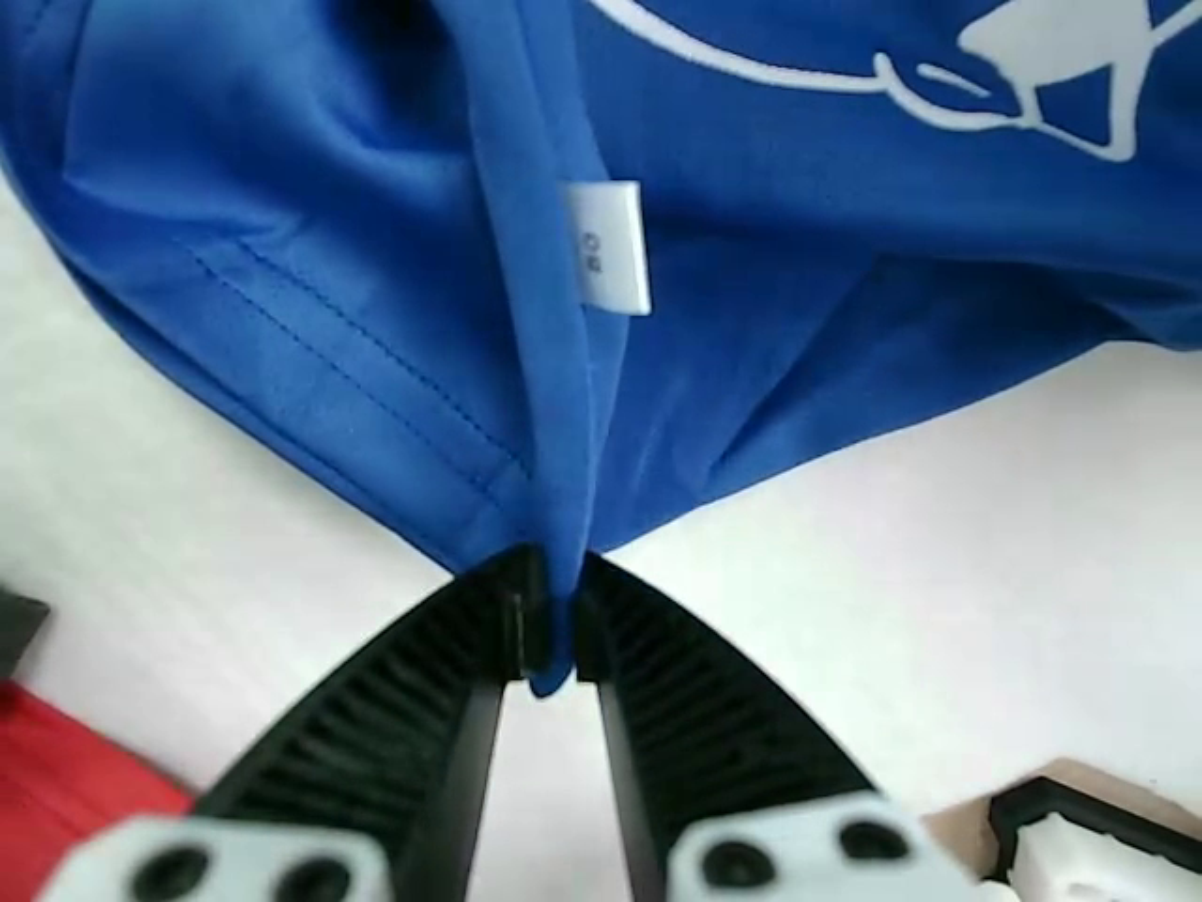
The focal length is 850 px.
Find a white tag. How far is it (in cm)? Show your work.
Pixel: (609, 247)
Opposite edges: (601, 180), (615, 313)
Span in the image = √((615 − 601)² + (313 − 180)²) = 134 px
True span ≈ 2.1 cm
Distance from the camera = focal length × true span / span in the image = 850 × 2.1 / 134 = 13.3 cm
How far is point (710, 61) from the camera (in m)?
0.138
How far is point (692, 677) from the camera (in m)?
0.102
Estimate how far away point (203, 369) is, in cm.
15.6
